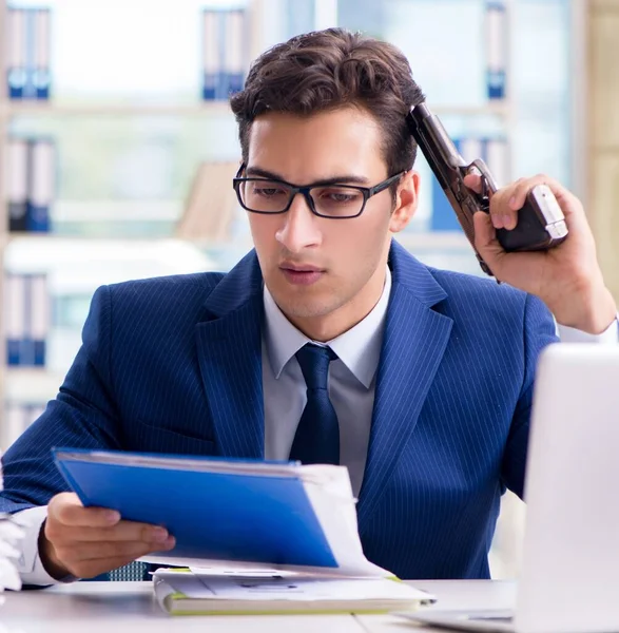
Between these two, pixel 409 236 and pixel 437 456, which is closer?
pixel 437 456

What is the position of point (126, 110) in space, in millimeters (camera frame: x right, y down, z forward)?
(-596, -670, 6840)

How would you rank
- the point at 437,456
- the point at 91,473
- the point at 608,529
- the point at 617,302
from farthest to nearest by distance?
the point at 617,302, the point at 437,456, the point at 91,473, the point at 608,529

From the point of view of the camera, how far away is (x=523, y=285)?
337cm

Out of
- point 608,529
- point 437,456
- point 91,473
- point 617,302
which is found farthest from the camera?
point 617,302

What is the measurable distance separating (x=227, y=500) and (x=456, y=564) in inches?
44.5

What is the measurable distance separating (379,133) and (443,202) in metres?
3.58

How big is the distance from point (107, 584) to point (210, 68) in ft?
14.4

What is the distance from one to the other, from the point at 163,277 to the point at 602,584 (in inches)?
75.4

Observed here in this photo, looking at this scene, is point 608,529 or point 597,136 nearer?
point 608,529

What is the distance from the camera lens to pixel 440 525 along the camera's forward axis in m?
3.18

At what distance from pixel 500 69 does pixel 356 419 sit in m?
3.86

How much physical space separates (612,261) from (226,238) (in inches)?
50.0

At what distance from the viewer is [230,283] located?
356 centimetres

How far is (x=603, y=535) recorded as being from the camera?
1.76 meters

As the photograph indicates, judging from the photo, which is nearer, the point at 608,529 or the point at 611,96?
the point at 608,529

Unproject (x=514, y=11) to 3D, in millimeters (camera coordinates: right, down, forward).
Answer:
(674, -1005, 6934)

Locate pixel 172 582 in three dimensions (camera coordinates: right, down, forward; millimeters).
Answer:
(-159, 309, 2447)

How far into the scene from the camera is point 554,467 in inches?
67.5

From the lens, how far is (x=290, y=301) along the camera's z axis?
3.22 m

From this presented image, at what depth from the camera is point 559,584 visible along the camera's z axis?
1.76 metres

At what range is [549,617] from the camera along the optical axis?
5.78ft

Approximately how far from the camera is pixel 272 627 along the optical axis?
2.11 m
